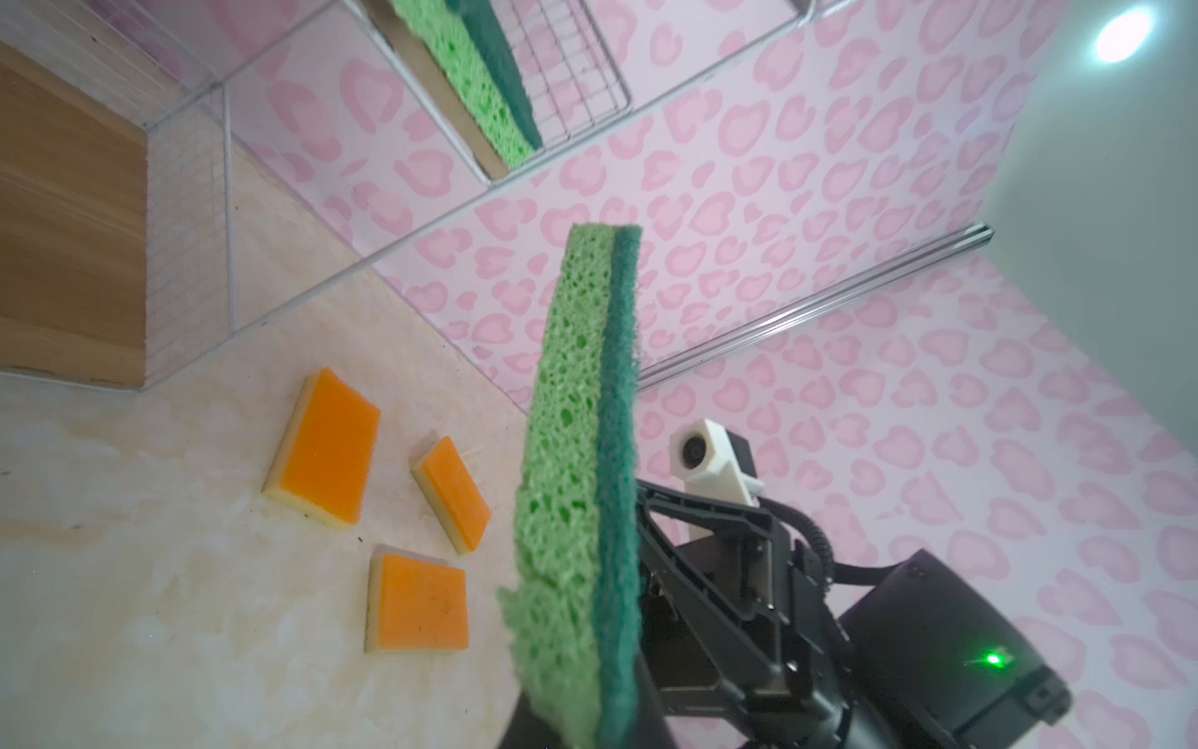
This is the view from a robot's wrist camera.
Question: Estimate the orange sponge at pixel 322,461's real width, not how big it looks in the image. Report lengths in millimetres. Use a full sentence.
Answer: To grasp the orange sponge at pixel 322,461, the gripper must open about 70 mm.

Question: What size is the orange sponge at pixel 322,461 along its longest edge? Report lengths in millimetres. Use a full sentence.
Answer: Measured along its longest side, the orange sponge at pixel 322,461 is about 110 mm.

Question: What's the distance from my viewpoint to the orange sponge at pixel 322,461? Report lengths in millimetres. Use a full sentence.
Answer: Seen from the camera, the orange sponge at pixel 322,461 lies at a depth of 333 mm.

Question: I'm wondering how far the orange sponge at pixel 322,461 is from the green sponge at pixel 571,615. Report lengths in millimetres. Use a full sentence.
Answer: The direct distance between the green sponge at pixel 571,615 and the orange sponge at pixel 322,461 works out to 335 mm.

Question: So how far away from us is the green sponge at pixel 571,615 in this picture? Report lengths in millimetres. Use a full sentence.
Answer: The green sponge at pixel 571,615 appears at a camera distance of 69 mm.

